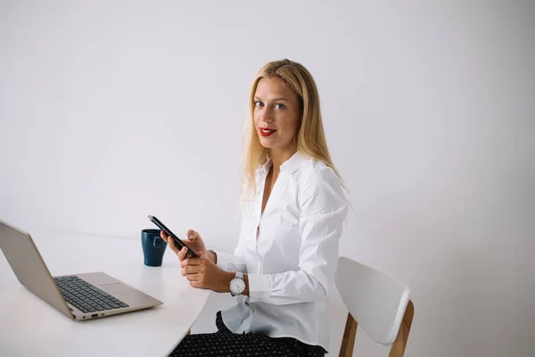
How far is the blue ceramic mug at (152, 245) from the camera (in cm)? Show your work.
Edges: (153, 228), (153, 267)
Physical size ≈ 11.2 cm
Apparent size = 267 - 228 = 39 px
Focal length ≈ 490 px
Distance from the camera = focal length * physical size / apparent size = 490 * 11.2 / 39 = 140.7 cm
